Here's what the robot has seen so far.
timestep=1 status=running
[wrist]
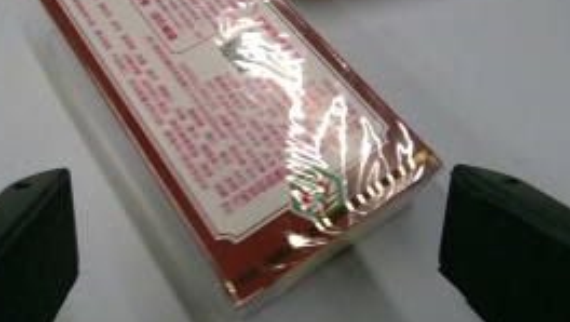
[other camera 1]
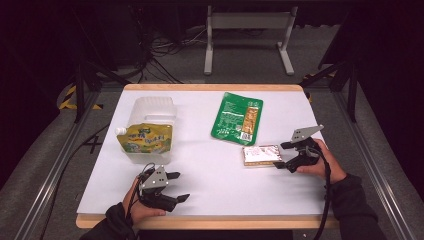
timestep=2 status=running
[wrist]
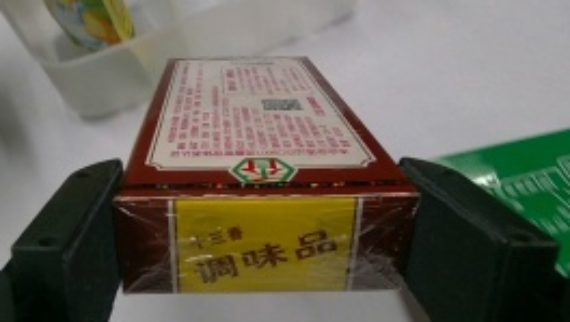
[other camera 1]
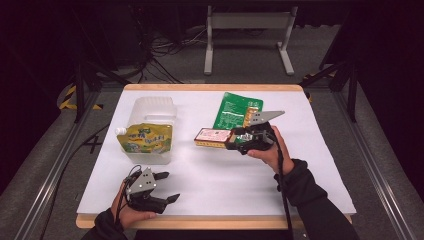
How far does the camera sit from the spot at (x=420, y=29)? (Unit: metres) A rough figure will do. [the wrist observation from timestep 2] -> ~0.33 m
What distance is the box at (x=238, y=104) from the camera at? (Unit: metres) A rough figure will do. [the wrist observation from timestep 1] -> ~0.12 m
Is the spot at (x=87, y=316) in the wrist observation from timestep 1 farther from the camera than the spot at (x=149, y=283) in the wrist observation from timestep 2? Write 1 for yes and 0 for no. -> 1
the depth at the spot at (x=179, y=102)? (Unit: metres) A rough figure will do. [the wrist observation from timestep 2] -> ~0.14 m
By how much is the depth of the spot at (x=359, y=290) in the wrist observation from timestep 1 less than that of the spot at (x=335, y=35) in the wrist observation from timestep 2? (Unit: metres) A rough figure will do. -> 0.20 m
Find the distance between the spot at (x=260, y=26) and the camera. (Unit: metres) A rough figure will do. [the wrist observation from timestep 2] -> ~0.30 m
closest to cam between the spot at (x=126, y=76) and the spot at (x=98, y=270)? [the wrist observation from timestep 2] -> the spot at (x=98, y=270)
